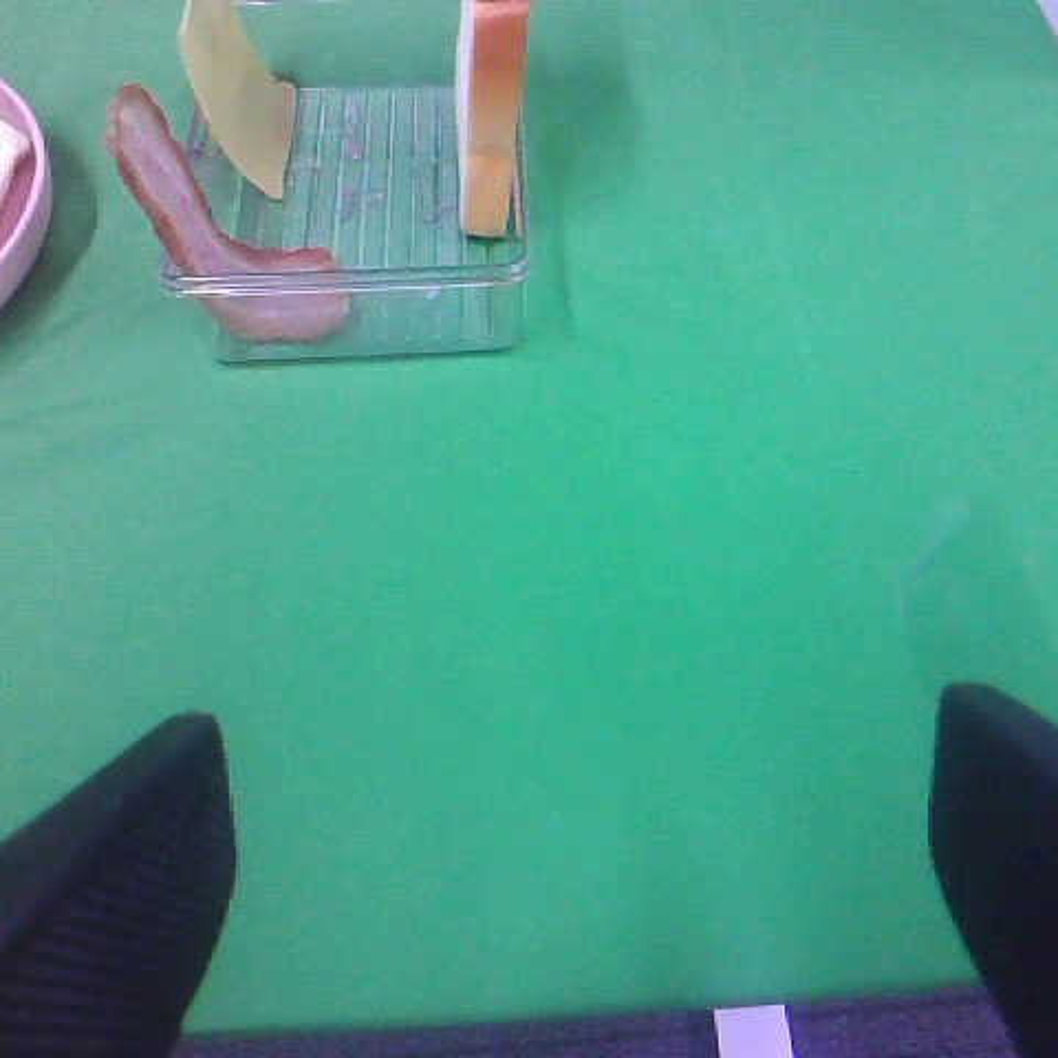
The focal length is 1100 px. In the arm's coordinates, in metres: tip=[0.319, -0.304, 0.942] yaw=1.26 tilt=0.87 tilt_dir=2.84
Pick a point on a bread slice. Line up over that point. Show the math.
Bread slice: pixel (492, 38)
Spot straight below the gripper: (553, 973)
Gap right in the image ≈ -0.021 m
Gap up in the image ≈ 0.296 m
Image right, in the arm's axes = (cos(yaw), sin(yaw)) = (cos(1.26), sin(1.26)) = (0.306, 0.952)
Image up, in the arm's axes = (-sin(yaw), cos(yaw)) = (-0.952, 0.306)
Move = gap right × image right + gap up × image up = -0.021 × (0.306, 0.952) + 0.296 × (-0.952, 0.306) = (-0.288, 0.071) m
Goal = tip + move = (0.319, -0.304) + (-0.288, 0.071) = (0.031, -0.233) m
Distance to move = √((-0.288)² + 0.071²) = 0.297 m
Lined up before moving (within 0.02 m)? 0.297 ≥ 0.02, so no
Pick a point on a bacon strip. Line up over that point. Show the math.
Bacon strip: pixel (155, 166)
Spot straight below the gripper: (553, 973)
Gap right in the image ≈ -0.141 m
Gap up in the image ≈ 0.258 m
Image right, in the arm's axes = (cos(yaw), sin(yaw)) = (cos(1.26), sin(1.26)) = (0.306, 0.952)
Image up, in the arm's axes = (-sin(yaw), cos(yaw)) = (-0.952, 0.306)
Move = gap right × image right + gap up × image up = -0.141 × (0.306, 0.952) + 0.258 × (-0.952, 0.306) = (-0.289, -0.055) m
Goal = tip + move = (0.319, -0.304) + (-0.289, -0.055) = (0.030, -0.359) m
Distance to move = √((-0.289)² + (-0.055)²) = 0.294 m
Lined up before moving (within 0.02 m)? 0.294 ≥ 0.02, so no
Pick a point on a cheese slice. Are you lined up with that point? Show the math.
Cheese slice: pixel (247, 109)
Spot straight below the gripper: (553, 973)
Gap right in the image ≈ -0.132 m
Gap up in the image ≈ 0.344 m
Image right, in the arm's axes = (cos(yaw), sin(yaw)) = (cos(1.26), sin(1.26)) = (0.306, 0.952)
Image up, in the arm's axes = (-sin(yaw), cos(yaw)) = (-0.952, 0.306)
Move = gap right × image right + gap up × image up = -0.132 × (0.306, 0.952) + 0.344 × (-0.952, 0.306) = (-0.368, -0.020) m
Goal = tip + move = (0.319, -0.304) + (-0.368, -0.020) = (-0.049, -0.324) m
Distance to move = √((-0.368)² + (-0.020)²) = 0.369 m
Lined up (within 0.02 m)? 0.369 ≥ 0.02, so no
